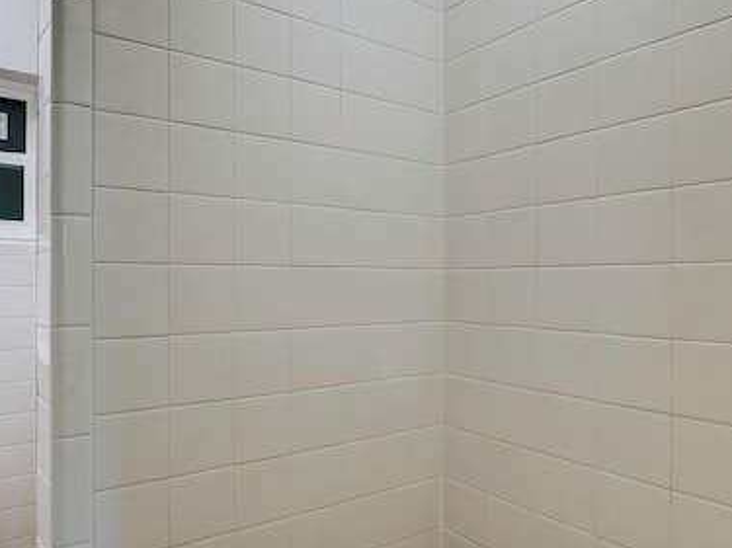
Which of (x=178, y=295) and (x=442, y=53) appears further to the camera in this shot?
(x=442, y=53)

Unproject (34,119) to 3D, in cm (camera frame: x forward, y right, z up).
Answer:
(228, -152, 71)

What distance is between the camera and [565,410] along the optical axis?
1.08 meters

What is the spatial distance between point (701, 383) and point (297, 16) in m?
0.95

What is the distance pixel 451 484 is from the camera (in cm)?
129

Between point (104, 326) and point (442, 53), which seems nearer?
point (104, 326)

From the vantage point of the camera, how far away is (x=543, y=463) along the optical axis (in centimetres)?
111

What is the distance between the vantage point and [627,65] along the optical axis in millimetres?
998

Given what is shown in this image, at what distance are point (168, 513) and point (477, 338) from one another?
2.39 ft

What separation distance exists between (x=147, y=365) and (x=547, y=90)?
909mm

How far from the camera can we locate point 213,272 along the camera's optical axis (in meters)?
0.93

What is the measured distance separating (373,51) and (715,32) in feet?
1.94

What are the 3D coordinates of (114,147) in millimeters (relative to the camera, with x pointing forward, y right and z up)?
(814, -404, 203)

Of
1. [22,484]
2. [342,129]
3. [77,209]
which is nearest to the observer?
[77,209]

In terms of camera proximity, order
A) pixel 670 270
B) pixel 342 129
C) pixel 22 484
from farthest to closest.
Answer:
pixel 22 484
pixel 342 129
pixel 670 270

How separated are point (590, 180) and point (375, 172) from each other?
1.34 feet

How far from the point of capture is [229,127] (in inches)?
37.6

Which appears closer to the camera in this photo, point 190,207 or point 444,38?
point 190,207

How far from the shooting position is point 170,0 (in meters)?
0.88

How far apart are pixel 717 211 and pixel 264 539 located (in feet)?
3.07

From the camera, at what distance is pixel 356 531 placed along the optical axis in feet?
3.74

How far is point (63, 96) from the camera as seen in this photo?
764 mm

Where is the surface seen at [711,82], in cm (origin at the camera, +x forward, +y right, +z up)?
(90, 51, 29)
